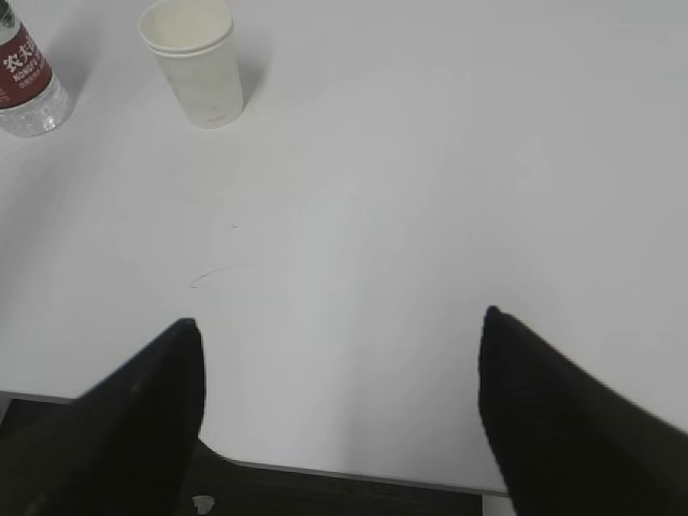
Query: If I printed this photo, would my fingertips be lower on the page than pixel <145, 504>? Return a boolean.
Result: False
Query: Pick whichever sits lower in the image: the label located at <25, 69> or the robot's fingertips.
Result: The robot's fingertips
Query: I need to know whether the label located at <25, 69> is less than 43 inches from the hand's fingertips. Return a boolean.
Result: True
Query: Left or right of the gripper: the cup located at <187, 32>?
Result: Left
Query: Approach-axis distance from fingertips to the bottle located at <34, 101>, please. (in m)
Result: 0.368 meters
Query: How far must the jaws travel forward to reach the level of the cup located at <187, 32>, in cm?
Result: 38.2 centimeters
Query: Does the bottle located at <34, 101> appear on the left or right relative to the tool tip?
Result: Left
